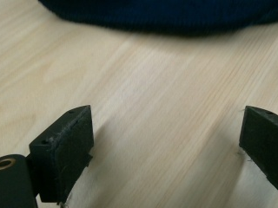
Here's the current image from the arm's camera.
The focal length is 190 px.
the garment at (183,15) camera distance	5.2 in.
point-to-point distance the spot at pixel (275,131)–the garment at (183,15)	3.9 in.
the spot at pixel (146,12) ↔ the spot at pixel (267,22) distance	3.6 in.
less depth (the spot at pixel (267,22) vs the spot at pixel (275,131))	The spot at pixel (275,131).
